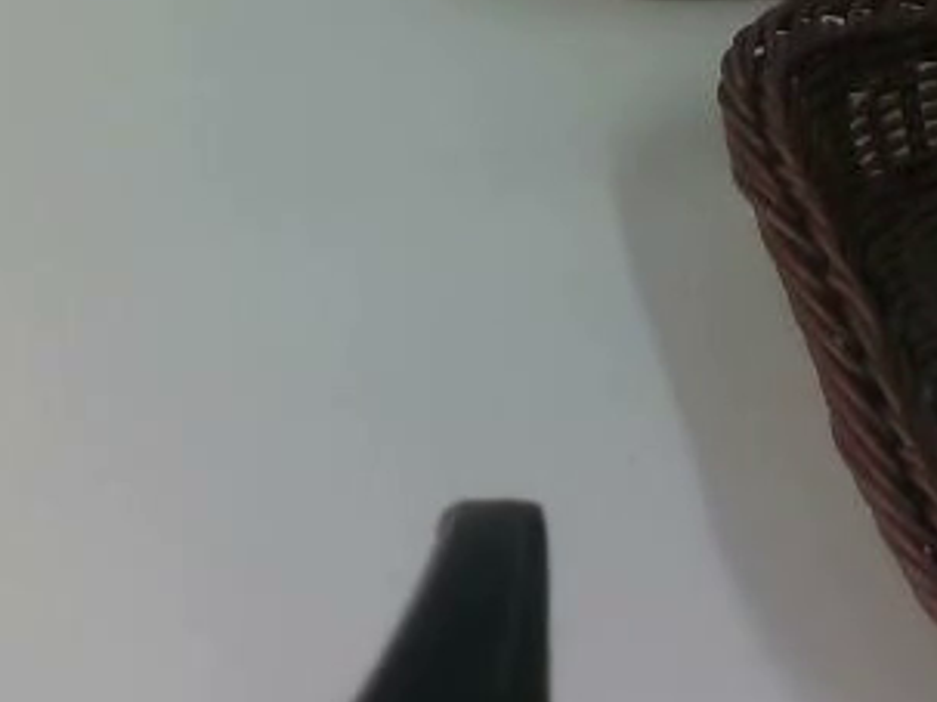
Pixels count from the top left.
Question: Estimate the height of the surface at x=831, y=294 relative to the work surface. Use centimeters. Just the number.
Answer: 6.4

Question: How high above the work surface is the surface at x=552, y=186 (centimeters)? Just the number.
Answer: 0.0

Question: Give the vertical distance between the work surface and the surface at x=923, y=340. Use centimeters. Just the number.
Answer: 1.5

